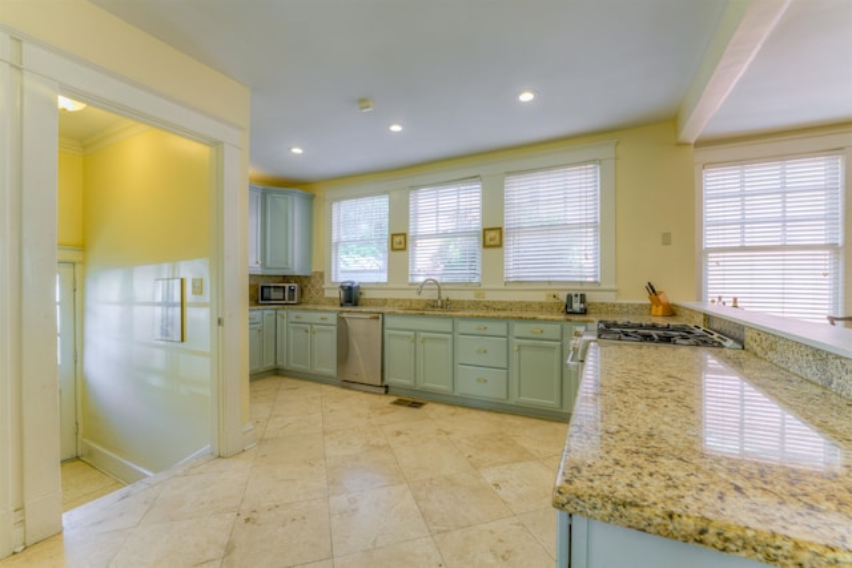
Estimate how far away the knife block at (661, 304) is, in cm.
307.8
